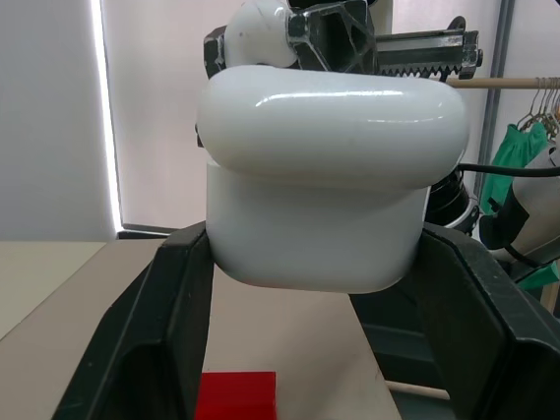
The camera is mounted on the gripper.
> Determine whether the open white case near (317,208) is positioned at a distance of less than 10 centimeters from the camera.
yes
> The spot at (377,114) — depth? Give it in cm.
Roughly 6.9 centimeters.
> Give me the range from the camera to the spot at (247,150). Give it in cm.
7.2 centimeters from the camera.
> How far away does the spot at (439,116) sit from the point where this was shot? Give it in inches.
2.7 inches, roughly.
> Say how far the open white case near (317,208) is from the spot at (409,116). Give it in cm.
Best guess: 2.7 centimeters.
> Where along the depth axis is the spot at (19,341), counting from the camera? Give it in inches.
Roughly 16.3 inches from the viewpoint.
